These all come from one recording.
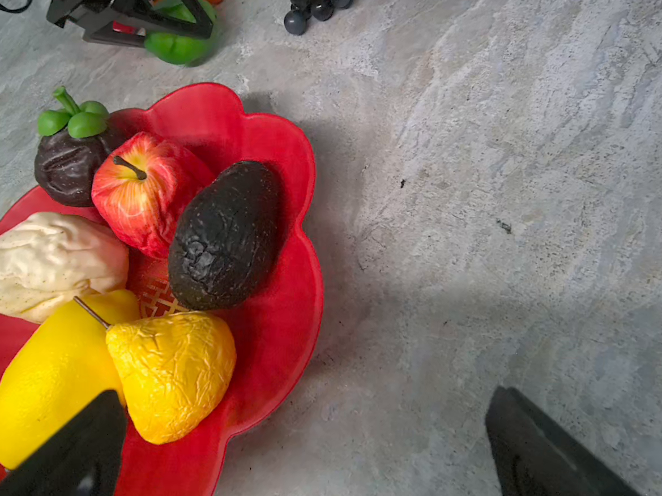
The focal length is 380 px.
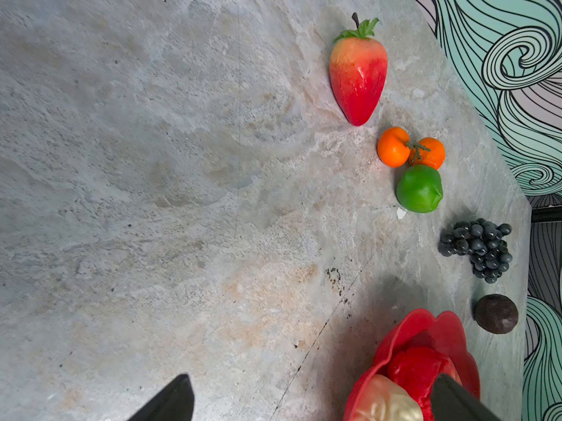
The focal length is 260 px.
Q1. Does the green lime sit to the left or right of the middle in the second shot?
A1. right

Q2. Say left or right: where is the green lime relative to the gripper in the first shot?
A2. left

